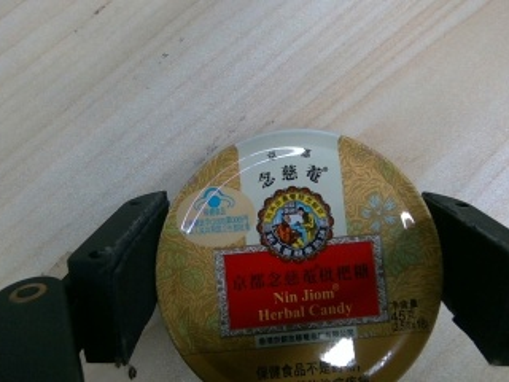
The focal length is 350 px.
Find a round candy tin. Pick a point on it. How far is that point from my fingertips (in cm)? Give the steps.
Where the fingertips would meet: pixel (292, 214), depth ≈ 11.4 cm
Round candy tin: pixel (301, 269), depth ≈ 8.3 cm
Ahead = object depth - fingertip depth = 8.3 - 11.4 = -3.1 cm
Right of the fingertips ≈ 0.0 cm
Down from the fingertips ≈ 1.2 cm
Straight-line distance = √(ahead² + right² + down²) = √((-3.1)² + 0.0² + 1.2²) = 3.3 cm
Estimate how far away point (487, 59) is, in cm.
11.0
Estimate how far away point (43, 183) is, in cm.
10.8
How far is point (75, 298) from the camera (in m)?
0.066
